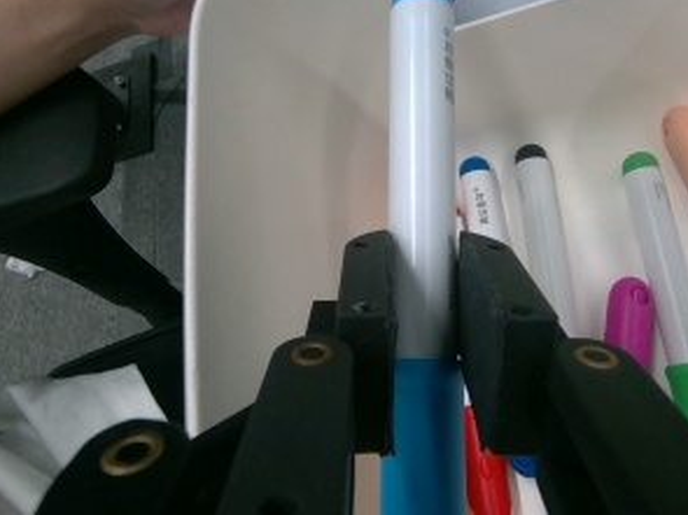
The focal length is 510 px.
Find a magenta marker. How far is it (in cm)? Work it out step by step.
Pixel: (628, 334)
Opposite edges: (608, 323), (652, 325)
Apparent size = sqrt((652 - 608)^2 + (325 - 323)^2) = 44 px
Actual size: about 1.6 cm
Depth = focal length * actual size / apparent size = 510 * 1.6 / 44 = 18.5 cm
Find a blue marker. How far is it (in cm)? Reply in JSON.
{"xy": [423, 488], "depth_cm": 8.4}
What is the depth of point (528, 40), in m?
0.185
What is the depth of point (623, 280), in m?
0.197
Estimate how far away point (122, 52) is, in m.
1.357
